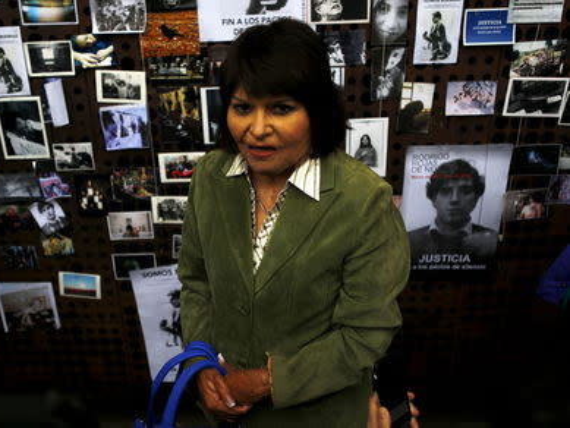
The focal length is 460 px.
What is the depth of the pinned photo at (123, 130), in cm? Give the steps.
Endpoints: (99, 121), (149, 121)
Physical size: about 15.4 cm
Size in the image = 149 - 99 = 50 px
Depth = focal length * physical size / size in the image = 460 * 15.4 / 50 = 141.7 cm
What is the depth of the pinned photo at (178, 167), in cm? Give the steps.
Endpoints: (157, 156), (205, 154)
Physical size: about 15.3 cm
Size in the image = sqrt((205 - 157)^2 + (156 - 154)^2) = 48 px
Depth = focal length * physical size / size in the image = 460 * 15.3 / 48 = 146.6 cm
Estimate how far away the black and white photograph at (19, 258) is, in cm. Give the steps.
Endpoints: (2, 256), (38, 256)
Physical size: about 12.7 cm
Size in the image = 38 - 2 = 36 px
Depth = focal length * physical size / size in the image = 460 * 12.7 / 36 = 162.3 cm
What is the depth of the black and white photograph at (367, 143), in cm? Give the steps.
Endpoints: (380, 117), (380, 176)
Physical size: about 18.1 cm
Size in the image = 176 - 117 = 59 px
Depth = focal length * physical size / size in the image = 460 * 18.1 / 59 = 141.1 cm
